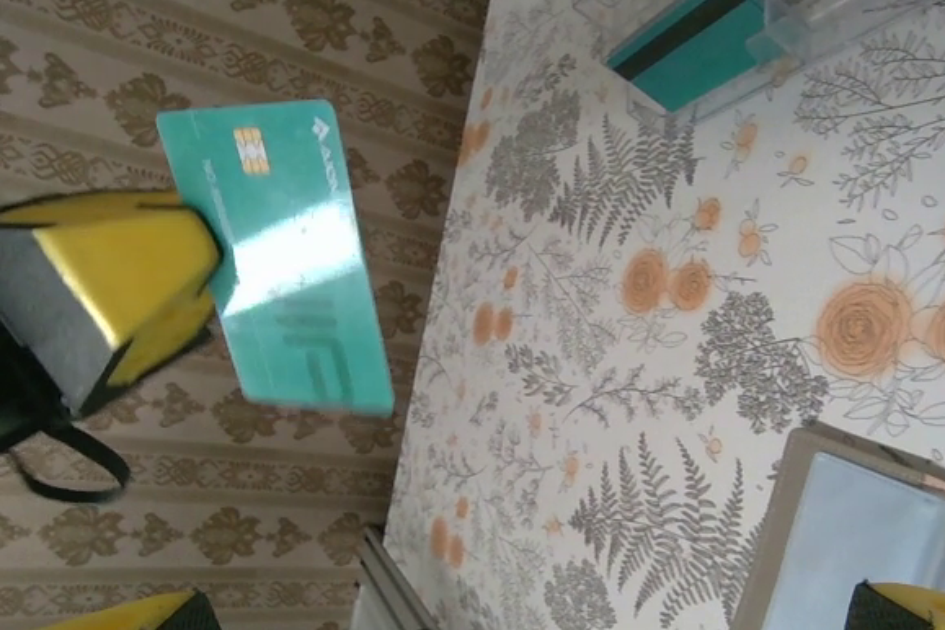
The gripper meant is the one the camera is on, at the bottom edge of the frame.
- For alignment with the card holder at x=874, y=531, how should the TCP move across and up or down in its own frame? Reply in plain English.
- To center the card holder at x=874, y=531 on the tool axis, the gripper moves 13.0 centimetres to the right and 8.2 centimetres down.
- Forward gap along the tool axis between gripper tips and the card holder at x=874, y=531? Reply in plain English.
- The axial distance from the jaws to the card holder at x=874, y=531 is 11.9 centimetres.
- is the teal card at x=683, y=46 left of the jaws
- no
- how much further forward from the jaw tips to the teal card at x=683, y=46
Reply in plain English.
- The gripper's remaining advance to be level with the teal card at x=683, y=46 is 29.8 centimetres.
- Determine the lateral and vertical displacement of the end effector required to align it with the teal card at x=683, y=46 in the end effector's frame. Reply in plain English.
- To line the gripper up with the teal card at x=683, y=46 in its own frame, it should move 8.2 centimetres to the right and 8.7 centimetres up.
